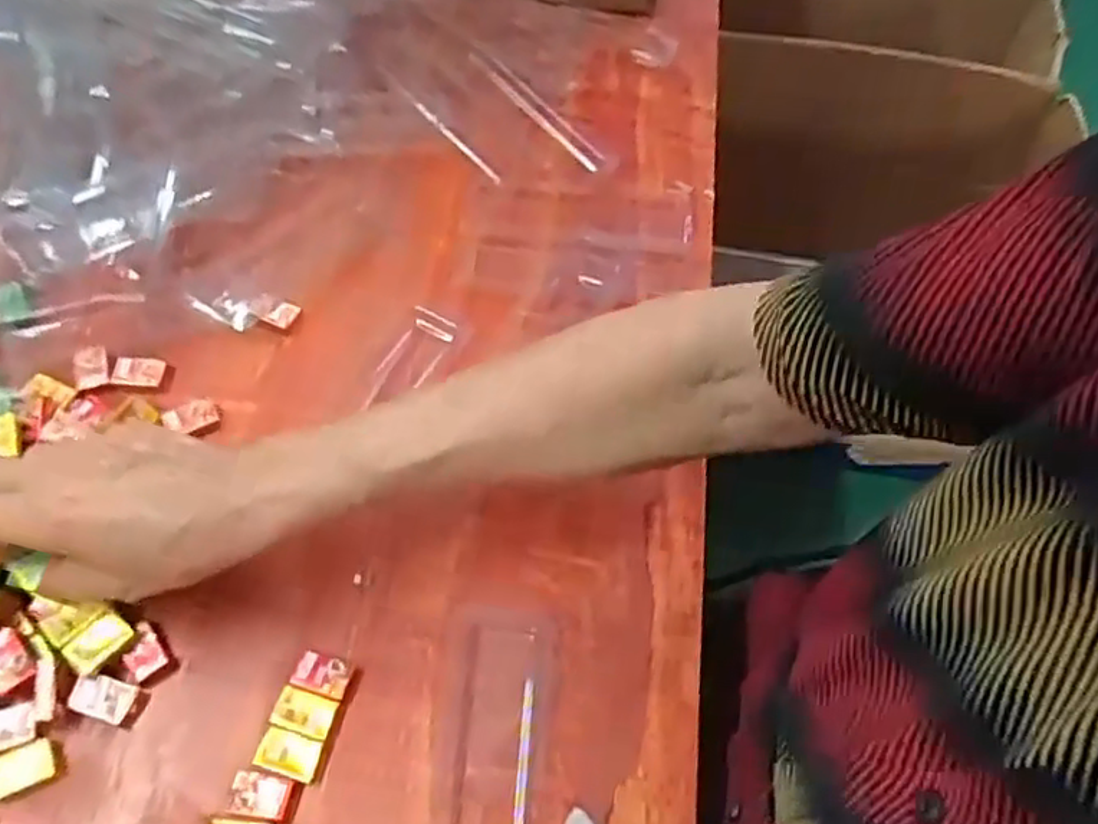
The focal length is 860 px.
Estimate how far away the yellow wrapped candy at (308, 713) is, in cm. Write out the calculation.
Opposite edges: (275, 702), (333, 724)
Physical span ≈ 2.7 cm
Apparent span = √((333 - 275)² + (724 - 702)²) = 62 px
Distance = focal length · physical span / apparent span = 860 · 2.7 / 62 = 37.5 cm
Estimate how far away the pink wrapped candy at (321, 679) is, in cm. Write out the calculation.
Opposite edges: (295, 665), (350, 684)
Physical span ≈ 2.6 cm
Apparent span = √((350 - 295)² + (684 - 665)²) = 58 px
Distance = focal length · physical span / apparent span = 860 · 2.6 / 58 = 38.6 cm
